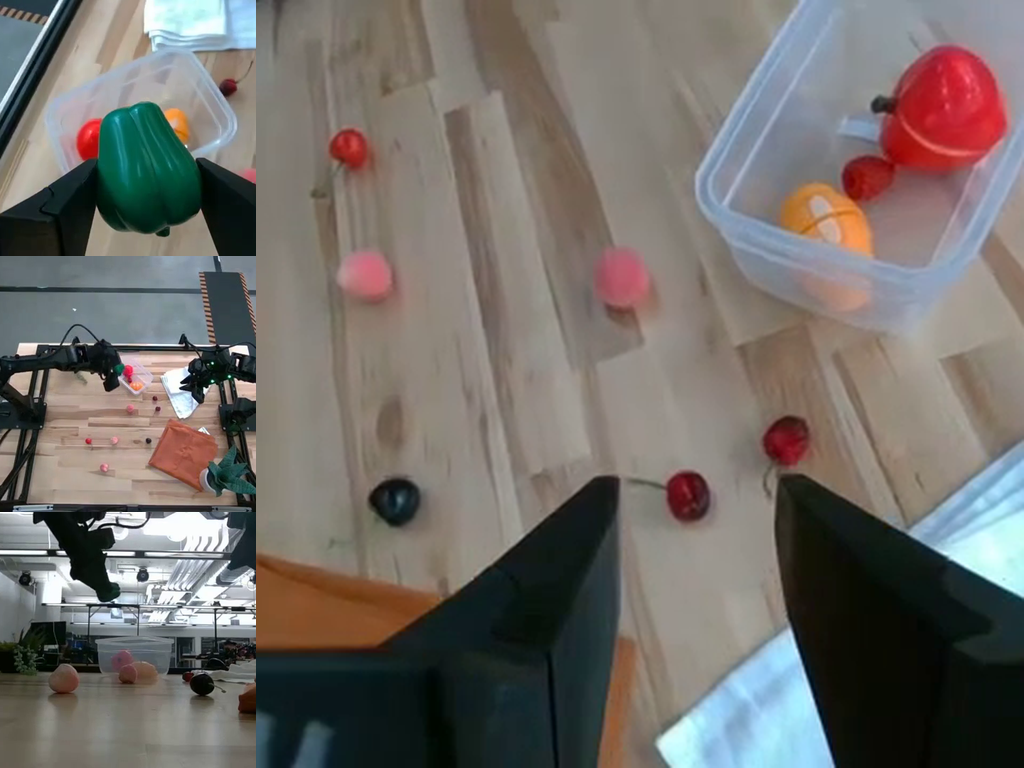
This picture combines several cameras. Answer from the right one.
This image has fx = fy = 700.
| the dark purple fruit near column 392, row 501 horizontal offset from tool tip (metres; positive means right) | -0.139 |
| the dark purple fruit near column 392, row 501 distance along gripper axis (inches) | 8.5 |
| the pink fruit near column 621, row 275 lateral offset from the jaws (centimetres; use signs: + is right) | -2.1 |
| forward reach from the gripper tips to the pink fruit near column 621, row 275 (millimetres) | 274 |
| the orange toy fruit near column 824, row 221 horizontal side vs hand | right |
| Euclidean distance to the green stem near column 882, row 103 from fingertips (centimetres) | 30.8 |
